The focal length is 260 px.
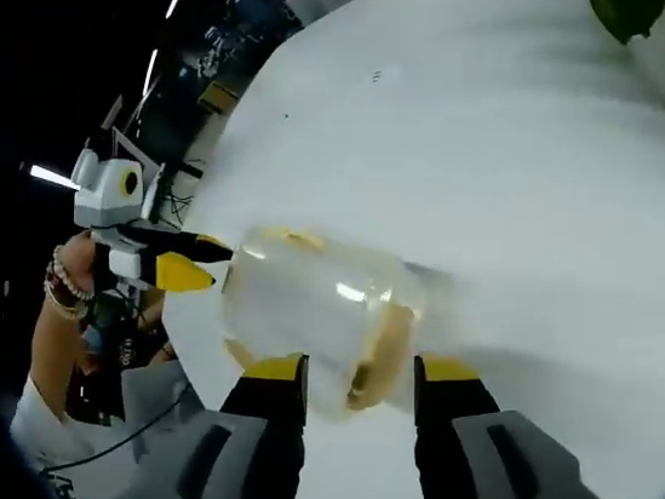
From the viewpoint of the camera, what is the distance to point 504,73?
17.5 cm

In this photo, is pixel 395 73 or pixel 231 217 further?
pixel 231 217

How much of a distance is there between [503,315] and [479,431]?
0.392ft

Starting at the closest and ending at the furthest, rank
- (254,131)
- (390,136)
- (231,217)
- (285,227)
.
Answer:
(390,136) < (285,227) < (231,217) < (254,131)

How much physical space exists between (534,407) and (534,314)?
0.066 metres

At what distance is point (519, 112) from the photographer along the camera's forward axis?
0.160 m

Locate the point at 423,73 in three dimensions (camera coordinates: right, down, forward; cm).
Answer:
(10.9, -22.1, 25.1)

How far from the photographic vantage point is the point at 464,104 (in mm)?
202

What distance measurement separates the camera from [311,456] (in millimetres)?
205

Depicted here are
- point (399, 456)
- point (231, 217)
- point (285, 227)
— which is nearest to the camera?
point (399, 456)

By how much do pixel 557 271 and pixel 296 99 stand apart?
1.703 ft

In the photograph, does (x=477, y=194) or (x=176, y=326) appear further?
(x=176, y=326)

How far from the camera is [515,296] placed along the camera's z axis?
13.9 centimetres

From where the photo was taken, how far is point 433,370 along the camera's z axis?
90 mm

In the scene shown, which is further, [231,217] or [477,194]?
[231,217]

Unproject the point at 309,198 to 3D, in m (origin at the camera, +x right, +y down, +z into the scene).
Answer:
(-0.029, -0.064, 0.317)

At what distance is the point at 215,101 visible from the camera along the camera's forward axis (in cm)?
450.9

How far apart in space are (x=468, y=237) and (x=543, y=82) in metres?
0.185

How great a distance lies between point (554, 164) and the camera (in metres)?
0.134

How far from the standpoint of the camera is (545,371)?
10.8 centimetres

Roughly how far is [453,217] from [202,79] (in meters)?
6.285

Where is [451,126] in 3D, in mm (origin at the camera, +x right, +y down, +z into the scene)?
(112, -119, 207)

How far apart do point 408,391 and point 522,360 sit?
89 mm
